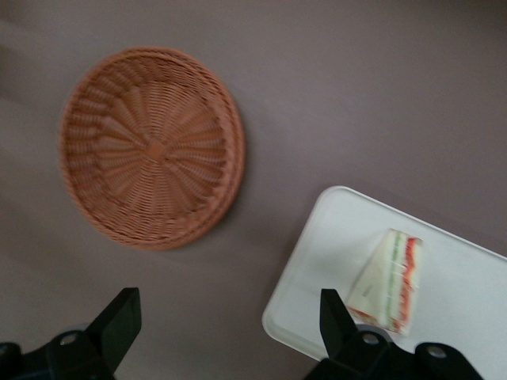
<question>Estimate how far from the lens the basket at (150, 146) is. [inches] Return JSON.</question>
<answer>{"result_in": 19.2}</answer>
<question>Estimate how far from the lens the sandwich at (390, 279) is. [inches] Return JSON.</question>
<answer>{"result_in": 17.4}</answer>
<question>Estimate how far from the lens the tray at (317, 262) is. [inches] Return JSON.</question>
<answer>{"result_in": 18.6}</answer>
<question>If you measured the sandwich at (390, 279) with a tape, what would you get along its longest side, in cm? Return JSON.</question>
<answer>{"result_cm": 14.0}</answer>
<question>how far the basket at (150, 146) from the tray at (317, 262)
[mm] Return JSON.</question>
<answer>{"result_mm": 318}</answer>
